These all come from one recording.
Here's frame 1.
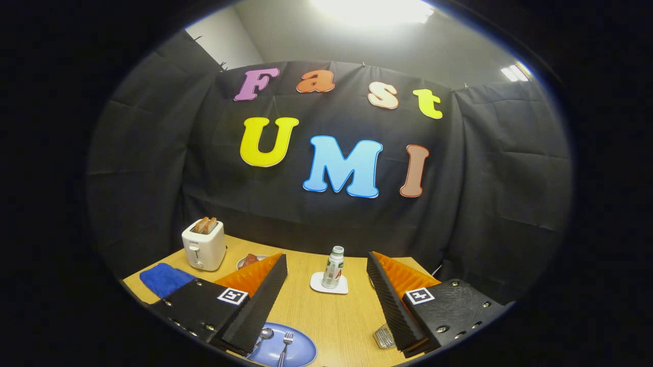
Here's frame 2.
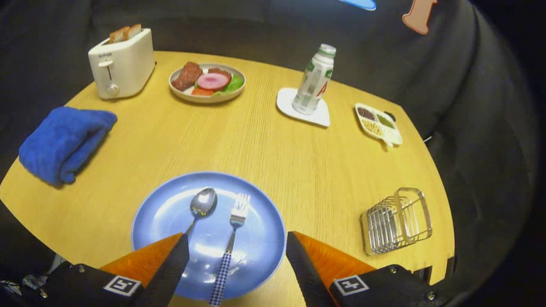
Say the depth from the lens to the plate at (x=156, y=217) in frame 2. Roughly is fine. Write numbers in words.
Twenty-four centimetres

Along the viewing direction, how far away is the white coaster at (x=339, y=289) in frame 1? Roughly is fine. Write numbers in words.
Fifty-one centimetres

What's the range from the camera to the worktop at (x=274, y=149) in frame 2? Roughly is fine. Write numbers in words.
Forty centimetres

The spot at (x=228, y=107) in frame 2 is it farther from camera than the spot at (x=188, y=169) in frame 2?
Yes

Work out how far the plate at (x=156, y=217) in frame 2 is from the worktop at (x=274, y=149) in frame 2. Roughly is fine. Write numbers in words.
Twenty-six centimetres

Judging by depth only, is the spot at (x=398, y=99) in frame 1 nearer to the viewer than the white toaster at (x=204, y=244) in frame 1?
No

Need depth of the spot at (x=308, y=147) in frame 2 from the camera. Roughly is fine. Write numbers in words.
Forty-three centimetres

